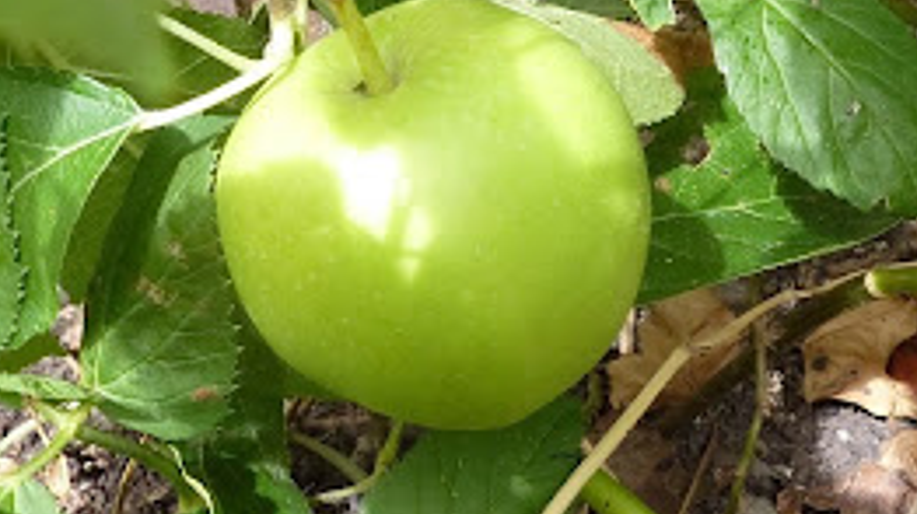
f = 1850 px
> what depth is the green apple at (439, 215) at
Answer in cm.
Depth: 30.9 centimetres.
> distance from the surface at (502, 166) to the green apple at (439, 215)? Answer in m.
Approximately 0.014 metres.
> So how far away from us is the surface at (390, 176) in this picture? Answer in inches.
12.1 inches.
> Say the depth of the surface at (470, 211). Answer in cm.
About 31.0 centimetres from the camera.
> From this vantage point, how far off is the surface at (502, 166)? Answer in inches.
It's 12.3 inches away.
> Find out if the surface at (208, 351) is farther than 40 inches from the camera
no
